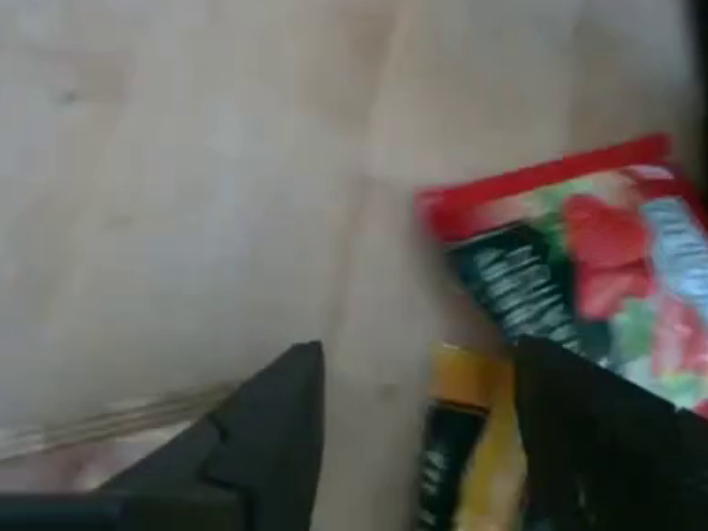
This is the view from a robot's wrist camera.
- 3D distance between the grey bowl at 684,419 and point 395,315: Not visible.
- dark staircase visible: No.
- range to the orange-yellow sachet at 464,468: 11.3 centimetres.
